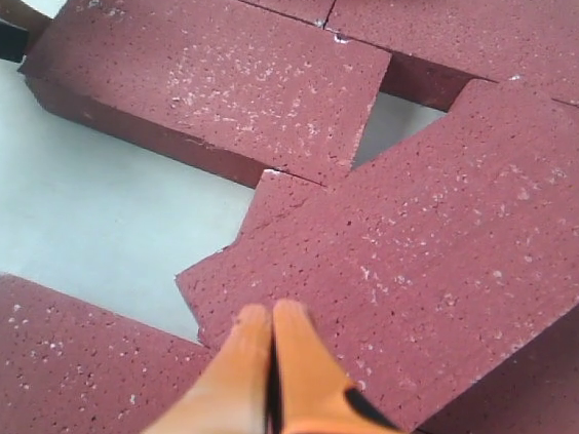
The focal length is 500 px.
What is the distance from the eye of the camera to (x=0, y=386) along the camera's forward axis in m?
0.273

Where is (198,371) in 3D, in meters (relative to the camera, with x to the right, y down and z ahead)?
(-0.051, 0.087, 0.284)

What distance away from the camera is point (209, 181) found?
0.377m

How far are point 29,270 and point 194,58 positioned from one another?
0.188 meters

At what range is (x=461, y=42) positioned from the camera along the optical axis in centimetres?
37.7

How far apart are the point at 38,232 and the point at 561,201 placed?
13.17 inches

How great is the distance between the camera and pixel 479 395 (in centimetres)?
29.1

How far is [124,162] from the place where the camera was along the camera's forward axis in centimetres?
38.0

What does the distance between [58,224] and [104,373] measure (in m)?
0.132

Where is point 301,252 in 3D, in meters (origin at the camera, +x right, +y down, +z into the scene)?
(0.006, 0.019, 0.264)

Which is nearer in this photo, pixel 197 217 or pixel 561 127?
pixel 561 127

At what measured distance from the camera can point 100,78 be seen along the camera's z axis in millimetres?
352

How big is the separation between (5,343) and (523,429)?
28.9 centimetres

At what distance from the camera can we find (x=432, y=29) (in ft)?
1.250

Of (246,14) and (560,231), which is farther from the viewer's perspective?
(246,14)

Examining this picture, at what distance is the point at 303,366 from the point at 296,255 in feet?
0.575

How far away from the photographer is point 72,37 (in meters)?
0.361

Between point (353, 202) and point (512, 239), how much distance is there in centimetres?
8.4

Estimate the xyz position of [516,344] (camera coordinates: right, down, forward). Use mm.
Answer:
(108, 61, 247)

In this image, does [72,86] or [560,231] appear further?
[72,86]

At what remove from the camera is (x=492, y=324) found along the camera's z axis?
25.1cm
